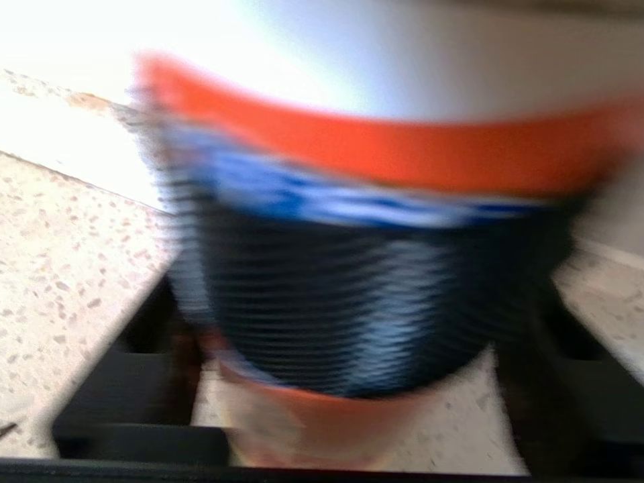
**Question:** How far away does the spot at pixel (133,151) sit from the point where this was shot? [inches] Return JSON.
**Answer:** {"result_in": 6.9}

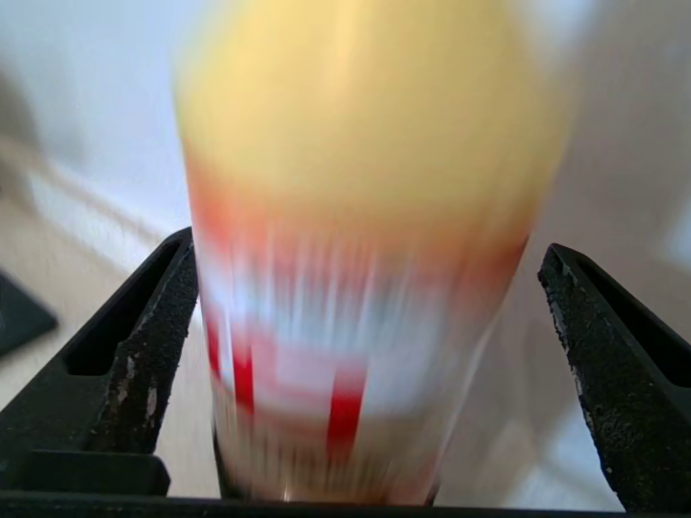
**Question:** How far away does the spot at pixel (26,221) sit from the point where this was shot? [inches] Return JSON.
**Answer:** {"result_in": 14.8}

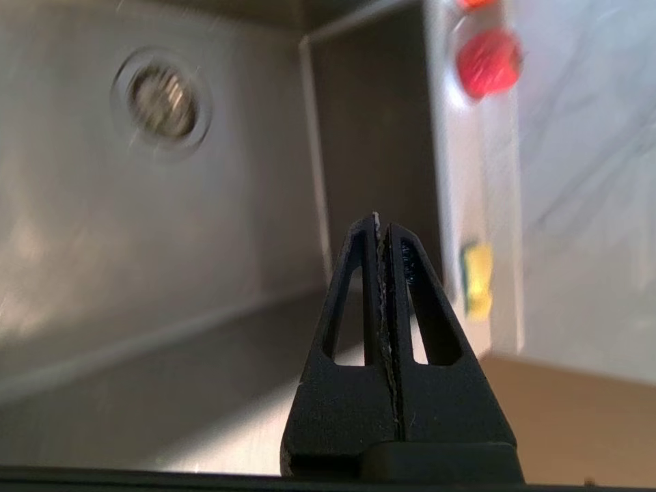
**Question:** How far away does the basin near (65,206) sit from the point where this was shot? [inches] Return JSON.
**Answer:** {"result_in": 16.9}

